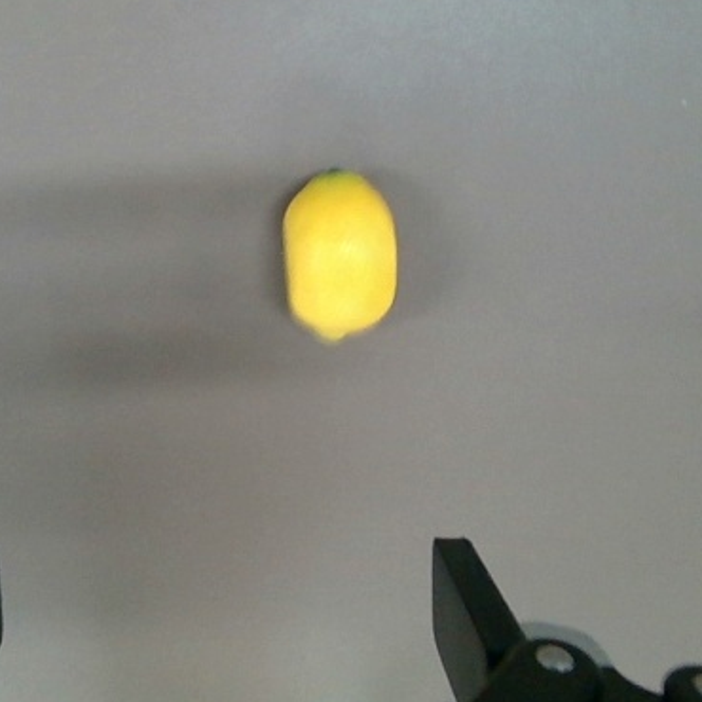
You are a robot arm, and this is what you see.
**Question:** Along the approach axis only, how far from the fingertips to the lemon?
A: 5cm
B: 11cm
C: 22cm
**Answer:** C

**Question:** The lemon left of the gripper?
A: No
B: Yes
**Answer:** A

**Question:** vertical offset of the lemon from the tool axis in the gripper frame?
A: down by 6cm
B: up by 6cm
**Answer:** B

